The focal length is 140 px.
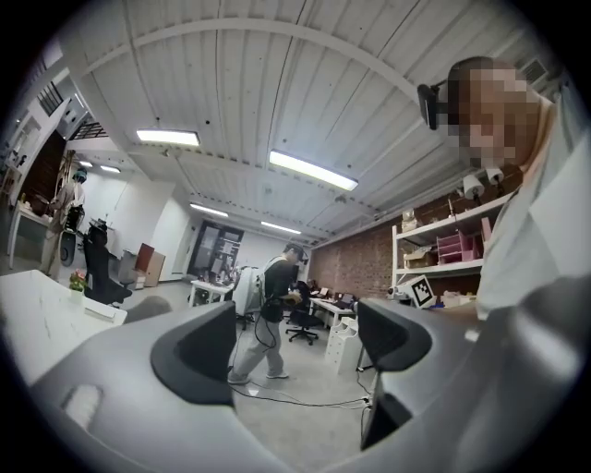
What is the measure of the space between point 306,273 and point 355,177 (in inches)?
178.21

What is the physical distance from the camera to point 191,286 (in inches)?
162.41

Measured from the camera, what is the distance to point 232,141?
183.4cm

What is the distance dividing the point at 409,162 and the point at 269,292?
8.105 feet

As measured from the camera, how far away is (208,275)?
2244mm

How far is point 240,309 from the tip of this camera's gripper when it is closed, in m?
1.203

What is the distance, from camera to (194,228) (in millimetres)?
4843

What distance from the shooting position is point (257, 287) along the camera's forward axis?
1.139m

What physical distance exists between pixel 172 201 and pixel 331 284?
17.064 feet

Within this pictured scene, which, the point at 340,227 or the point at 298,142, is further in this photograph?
the point at 340,227

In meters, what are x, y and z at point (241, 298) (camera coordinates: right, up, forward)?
(-0.486, -0.552, 1.064)

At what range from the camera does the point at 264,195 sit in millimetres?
3297

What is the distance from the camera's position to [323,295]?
3716 millimetres

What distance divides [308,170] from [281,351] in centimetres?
272.2

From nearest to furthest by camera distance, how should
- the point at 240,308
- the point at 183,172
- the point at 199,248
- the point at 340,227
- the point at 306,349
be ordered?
1. the point at 240,308
2. the point at 306,349
3. the point at 183,172
4. the point at 340,227
5. the point at 199,248

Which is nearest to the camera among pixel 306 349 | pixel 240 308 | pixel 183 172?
pixel 240 308

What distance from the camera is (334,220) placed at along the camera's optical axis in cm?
389.4

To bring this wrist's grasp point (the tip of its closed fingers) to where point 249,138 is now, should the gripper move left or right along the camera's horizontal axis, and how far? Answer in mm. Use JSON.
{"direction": "left", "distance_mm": 732}

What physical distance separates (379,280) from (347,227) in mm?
2135

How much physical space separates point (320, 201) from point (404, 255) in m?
2.127

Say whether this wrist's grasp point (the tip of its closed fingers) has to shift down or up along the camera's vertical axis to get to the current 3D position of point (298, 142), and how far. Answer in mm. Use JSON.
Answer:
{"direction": "up", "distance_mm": 1333}

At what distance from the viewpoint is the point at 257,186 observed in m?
2.954

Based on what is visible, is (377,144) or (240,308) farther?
(377,144)

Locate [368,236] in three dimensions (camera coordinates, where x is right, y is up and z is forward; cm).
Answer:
(162.4, -5.0, 301.5)

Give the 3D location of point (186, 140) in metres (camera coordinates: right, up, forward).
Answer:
(-1.502, 1.242, 1.335)

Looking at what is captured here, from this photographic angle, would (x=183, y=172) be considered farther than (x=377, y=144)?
Yes

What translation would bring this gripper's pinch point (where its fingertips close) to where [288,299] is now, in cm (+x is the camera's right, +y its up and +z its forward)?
(-9.8, -52.6, 103.7)
